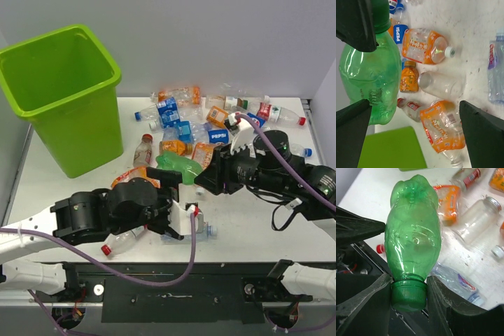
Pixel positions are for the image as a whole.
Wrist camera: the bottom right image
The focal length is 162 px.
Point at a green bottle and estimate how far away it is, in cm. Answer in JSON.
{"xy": [412, 234], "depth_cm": 14.4}
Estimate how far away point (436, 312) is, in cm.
8.7
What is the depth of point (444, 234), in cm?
50.2
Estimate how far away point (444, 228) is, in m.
0.506
